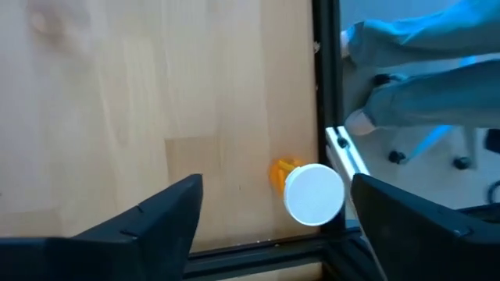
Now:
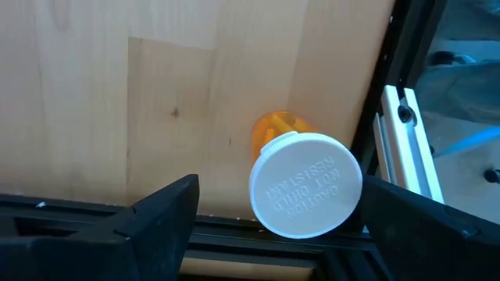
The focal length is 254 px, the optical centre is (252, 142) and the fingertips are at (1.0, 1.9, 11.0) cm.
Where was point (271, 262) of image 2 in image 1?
[290, 265]
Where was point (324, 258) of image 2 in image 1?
[325, 251]
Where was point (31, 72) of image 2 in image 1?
[105, 176]
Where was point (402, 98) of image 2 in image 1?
[338, 133]
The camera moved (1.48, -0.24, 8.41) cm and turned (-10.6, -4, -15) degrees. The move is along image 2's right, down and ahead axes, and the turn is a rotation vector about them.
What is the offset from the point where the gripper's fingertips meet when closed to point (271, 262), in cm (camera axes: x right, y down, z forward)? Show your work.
Match in image 1: (290, 265)
Lens distortion: small
Corrected for the turn = (290, 265) rotated by (10.6, 4, 15) degrees = (279, 220)
Parallax in y = 220 − 262 = -42 px
Pixels from centre = 220 − 142 = 78 px
Depth = (focal length × move down − pixels from centre × move ahead) / parallax = (254 × (-0.24) − 78 × 8.41) / (-42) = (-60.96 − 655.98) / (-42) = -716.94 / (-42) = 17.1 cm
Right of the camera = (x − centre x) × depth / focal length = (271 − 252) × 17.1 / 254 = 1.3 cm
Down from the camera = (y − centre y) × depth / focal length = (262 − 142) × 17.1 / 254 = 8.1 cm
Offset = (right, down, depth) − fingertips = (1.3, 8.1, 17.1) − (1.0, 1.9, 11.0) = (0.3, 6.2, 6.1) cm
Between the fingers? no
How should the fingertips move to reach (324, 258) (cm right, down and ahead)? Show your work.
Match in image 1: (325, 251)
Lens distortion: small
Corrected for the turn = (325, 251) rotated by (10.6, 4, 15) degrees = (315, 217)
Parallax in y = 217 − 258 = -41 px
Pixels from centre = 217 − 142 = 75 px
Depth = (focal length × move down − pixels from centre × move ahead) / parallax = (254 × (-0.24) − 75 × 8.41) / (-41) = (-60.96 − 630.75) / (-41) = -691.71 / (-41) = 16.9 cm
Right of the camera = (x − centre x) × depth / focal length = (324 − 252) × 16.9 / 254 = 4.8 cm
Down from the camera = (y − centre y) × depth / focal length = (258 − 142) × 16.9 / 254 = 7.7 cm
Offset = (right, down, depth) − fingertips = (4.8, 7.7, 16.9) − (1.0, 1.9, 11.0) = (3.8, 5.8, 5.9) cm
Between the fingers? no
